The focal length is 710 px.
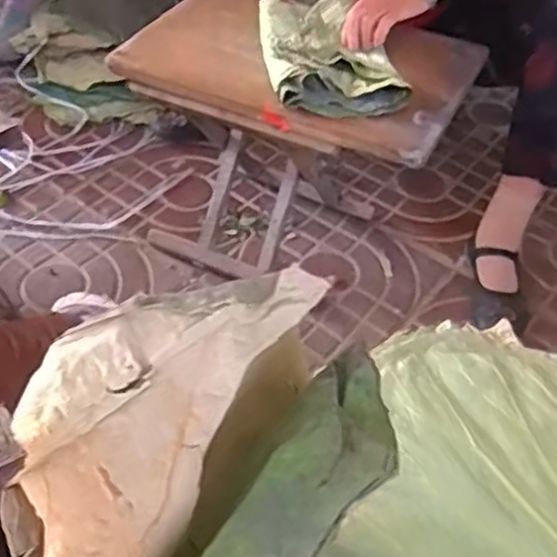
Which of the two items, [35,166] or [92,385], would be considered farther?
[35,166]

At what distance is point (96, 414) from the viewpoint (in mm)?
221

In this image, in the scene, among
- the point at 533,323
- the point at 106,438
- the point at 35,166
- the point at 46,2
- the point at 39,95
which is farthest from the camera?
the point at 46,2

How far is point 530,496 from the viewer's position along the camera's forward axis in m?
0.574

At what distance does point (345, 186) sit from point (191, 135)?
0.319 meters

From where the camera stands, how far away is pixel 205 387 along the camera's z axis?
24.4cm

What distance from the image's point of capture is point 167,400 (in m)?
0.233

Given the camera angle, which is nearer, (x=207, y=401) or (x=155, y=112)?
(x=207, y=401)

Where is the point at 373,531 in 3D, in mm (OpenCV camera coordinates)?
(72, 194, 542)

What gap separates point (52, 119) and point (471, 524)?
1148 millimetres

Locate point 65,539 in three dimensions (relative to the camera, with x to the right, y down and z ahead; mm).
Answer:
(-61, 74, 199)

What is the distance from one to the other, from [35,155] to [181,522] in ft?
4.005

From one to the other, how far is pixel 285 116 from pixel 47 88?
746 millimetres

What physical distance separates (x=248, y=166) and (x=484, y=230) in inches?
16.91

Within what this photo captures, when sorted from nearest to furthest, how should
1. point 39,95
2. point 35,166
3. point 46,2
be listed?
point 35,166, point 39,95, point 46,2

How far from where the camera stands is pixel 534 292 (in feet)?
3.910

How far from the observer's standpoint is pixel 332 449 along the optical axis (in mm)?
260

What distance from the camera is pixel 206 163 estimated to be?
4.390 ft

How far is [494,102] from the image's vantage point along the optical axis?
159.4 centimetres

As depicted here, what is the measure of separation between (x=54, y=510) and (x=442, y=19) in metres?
1.154

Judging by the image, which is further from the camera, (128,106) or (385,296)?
(128,106)

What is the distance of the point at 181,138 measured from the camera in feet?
4.541

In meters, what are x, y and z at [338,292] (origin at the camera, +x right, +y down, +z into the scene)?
(0.097, 0.023, 1.151)
